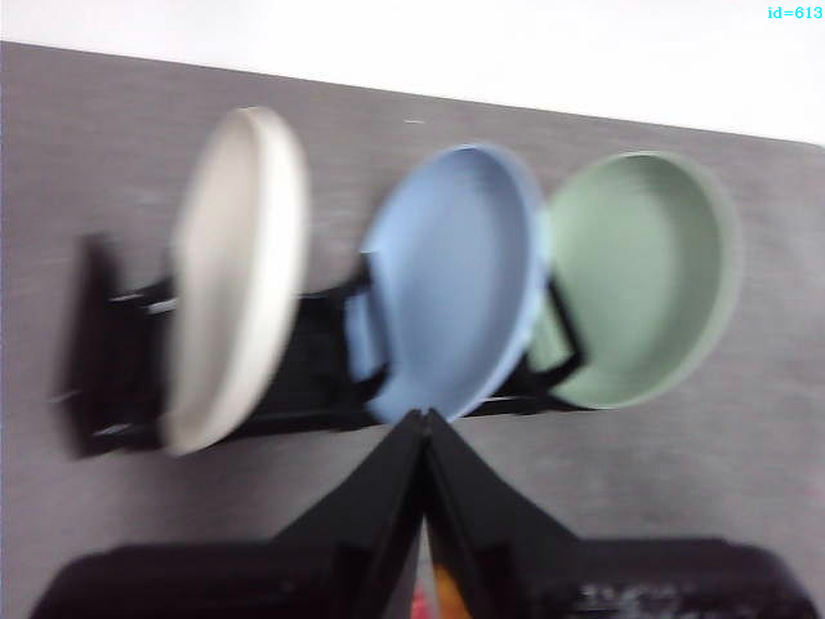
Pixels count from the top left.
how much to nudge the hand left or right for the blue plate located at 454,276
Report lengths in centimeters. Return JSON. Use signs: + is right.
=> {"right_cm": 2.3}
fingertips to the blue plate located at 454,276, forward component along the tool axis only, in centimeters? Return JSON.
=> {"value_cm": 30.5}
